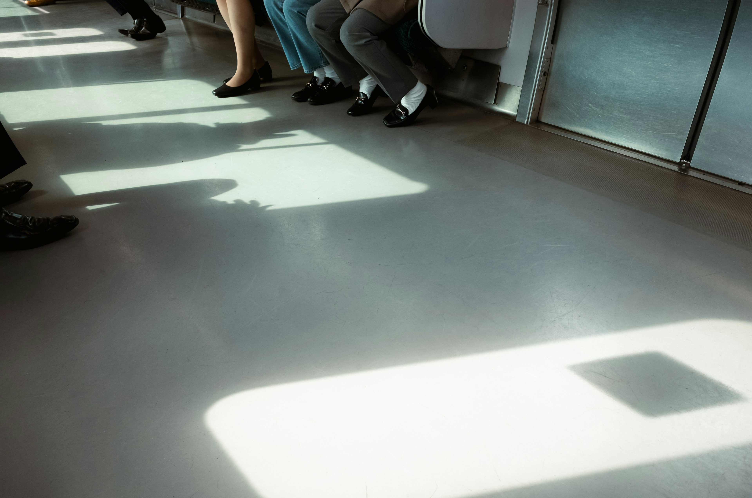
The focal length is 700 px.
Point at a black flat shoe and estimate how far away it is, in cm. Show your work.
Position in the image: (405, 116)
Endpoints: (386, 125), (435, 95)
Apparent span = √((435 − 386)² + (125 − 95)²) = 57 px
Actual span ≈ 22.0 cm
Distance from the camera = focal length × actual span ÷ apparent span = 700 × 22.0 ÷ 57 = 270.2 cm
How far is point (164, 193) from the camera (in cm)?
225.1
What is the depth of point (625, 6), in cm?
234.0
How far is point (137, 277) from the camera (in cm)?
187.4
